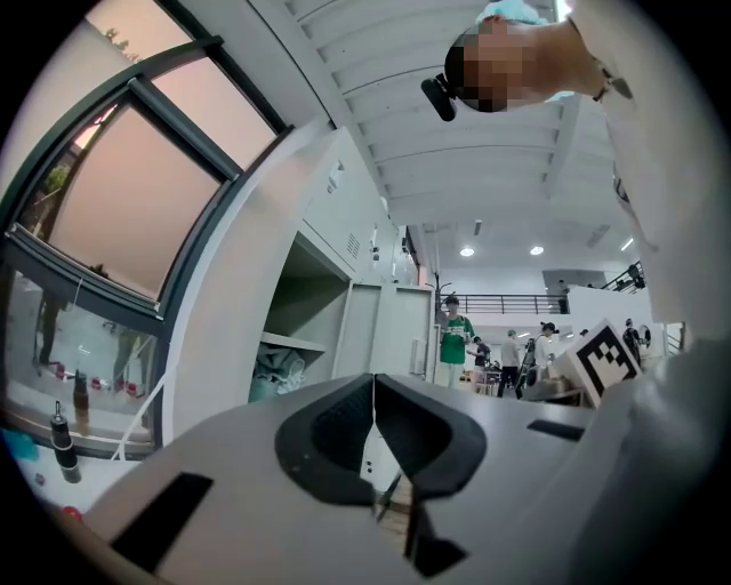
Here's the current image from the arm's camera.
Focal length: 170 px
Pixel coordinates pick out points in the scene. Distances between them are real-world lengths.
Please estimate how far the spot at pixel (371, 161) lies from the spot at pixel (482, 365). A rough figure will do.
4.9 m

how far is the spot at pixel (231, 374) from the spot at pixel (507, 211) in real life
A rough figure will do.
2.3 m

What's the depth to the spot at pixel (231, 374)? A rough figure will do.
0.2 m

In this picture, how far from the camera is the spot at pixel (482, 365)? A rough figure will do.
3.8 m

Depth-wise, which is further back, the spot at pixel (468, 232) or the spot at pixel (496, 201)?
the spot at pixel (468, 232)

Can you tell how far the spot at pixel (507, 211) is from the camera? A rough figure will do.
1.4 m

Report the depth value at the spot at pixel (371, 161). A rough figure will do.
1.5 m

